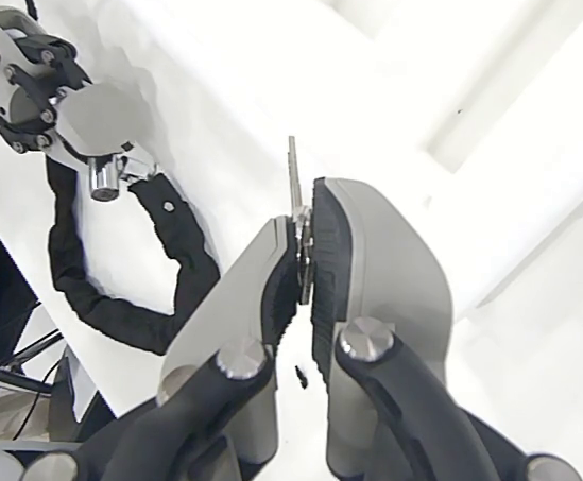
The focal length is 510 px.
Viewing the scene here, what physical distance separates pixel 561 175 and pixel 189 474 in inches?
7.06

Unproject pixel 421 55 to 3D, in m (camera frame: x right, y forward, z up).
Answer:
(0.057, 0.226, 0.084)

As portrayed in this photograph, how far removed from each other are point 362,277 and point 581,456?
21.0 cm

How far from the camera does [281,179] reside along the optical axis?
1.062 feet

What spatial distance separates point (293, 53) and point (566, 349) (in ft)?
0.66

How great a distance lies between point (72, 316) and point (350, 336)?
0.45 m

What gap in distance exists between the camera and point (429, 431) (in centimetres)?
7.3

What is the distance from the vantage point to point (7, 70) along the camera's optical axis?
0.31 meters

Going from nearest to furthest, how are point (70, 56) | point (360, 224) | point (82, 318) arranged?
point (360, 224) → point (70, 56) → point (82, 318)

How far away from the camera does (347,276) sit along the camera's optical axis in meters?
0.10

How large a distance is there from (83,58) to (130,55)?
6.1 centimetres

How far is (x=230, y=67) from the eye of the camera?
285 millimetres

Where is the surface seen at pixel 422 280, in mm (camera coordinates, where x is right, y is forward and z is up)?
(25, 99, -8)

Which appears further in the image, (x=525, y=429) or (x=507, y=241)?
(x=525, y=429)

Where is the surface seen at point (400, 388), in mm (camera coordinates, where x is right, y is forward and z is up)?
(17, 80, -24)

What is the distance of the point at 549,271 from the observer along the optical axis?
0.774 ft

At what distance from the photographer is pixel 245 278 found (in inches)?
4.24

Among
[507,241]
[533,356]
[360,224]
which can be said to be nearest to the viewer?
[360,224]

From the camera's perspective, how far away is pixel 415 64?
22.8 cm

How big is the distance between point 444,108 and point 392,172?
0.04 metres

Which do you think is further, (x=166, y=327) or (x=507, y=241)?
(x=166, y=327)

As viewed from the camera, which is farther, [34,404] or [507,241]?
[34,404]

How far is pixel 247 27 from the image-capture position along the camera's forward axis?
279mm
